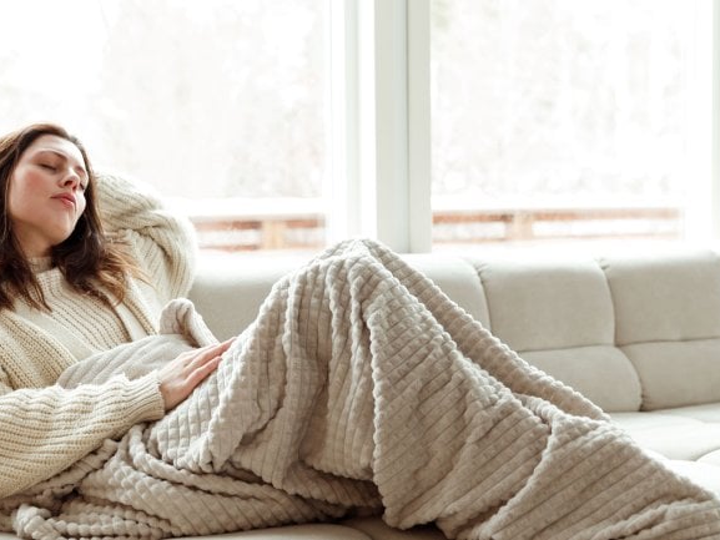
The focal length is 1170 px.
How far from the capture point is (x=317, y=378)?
200 centimetres

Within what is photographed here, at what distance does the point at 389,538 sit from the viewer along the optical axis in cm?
199

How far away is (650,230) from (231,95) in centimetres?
160

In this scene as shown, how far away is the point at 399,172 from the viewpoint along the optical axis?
3434mm

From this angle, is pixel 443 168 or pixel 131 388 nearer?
pixel 131 388

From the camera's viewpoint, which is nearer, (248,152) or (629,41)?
(248,152)

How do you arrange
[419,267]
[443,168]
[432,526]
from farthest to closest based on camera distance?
[443,168] > [419,267] > [432,526]

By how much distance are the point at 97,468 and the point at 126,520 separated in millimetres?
134

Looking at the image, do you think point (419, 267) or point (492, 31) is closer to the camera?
point (419, 267)

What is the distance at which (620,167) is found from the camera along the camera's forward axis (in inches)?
157

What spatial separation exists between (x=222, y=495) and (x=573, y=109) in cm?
229

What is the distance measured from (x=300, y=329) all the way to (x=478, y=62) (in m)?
1.87

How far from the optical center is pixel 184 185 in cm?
329

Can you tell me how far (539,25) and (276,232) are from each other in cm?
111

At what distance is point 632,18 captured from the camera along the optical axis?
3968mm

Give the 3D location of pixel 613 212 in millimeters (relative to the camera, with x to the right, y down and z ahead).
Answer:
(861, -195, 3971)

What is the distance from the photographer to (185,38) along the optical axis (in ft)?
10.7

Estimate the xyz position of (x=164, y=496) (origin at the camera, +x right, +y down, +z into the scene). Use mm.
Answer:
(-320, 371, 1930)

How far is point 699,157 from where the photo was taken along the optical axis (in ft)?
13.5

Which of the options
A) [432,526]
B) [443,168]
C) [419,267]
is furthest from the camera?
[443,168]

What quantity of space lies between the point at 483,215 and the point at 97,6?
133cm

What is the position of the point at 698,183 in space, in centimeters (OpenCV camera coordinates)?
(120, -30, 412)

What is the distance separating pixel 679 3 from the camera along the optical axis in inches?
162
